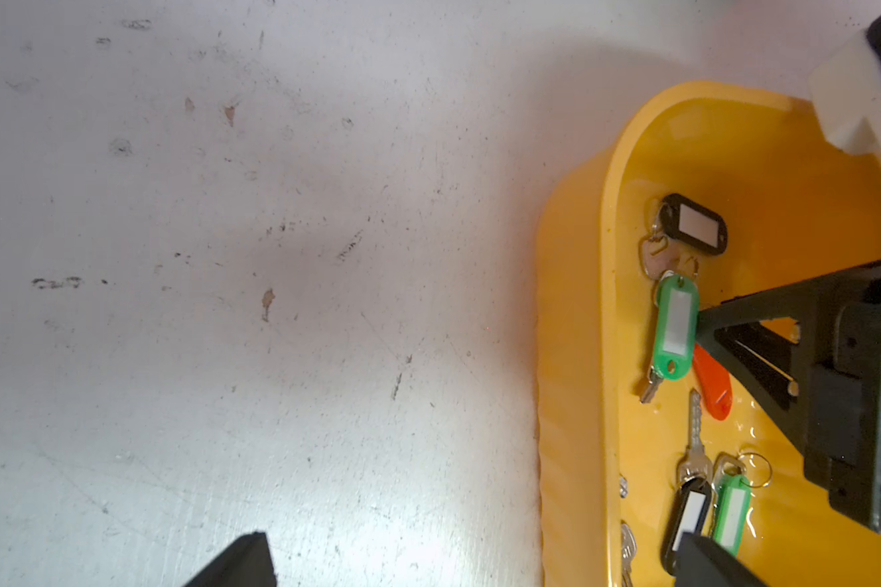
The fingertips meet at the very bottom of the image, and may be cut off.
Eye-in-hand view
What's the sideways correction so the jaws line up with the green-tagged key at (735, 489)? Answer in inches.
Right: 5.7 in
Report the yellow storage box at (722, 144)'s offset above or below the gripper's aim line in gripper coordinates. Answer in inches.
Up: 2.4 in
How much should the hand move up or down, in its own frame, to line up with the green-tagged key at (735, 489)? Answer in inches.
Down: 4.0 in
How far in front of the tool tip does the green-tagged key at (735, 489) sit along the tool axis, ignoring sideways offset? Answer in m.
Roughly 0.111 m
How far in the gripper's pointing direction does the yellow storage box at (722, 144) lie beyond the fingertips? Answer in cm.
Roughly 14.0 cm
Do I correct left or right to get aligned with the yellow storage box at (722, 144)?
Right
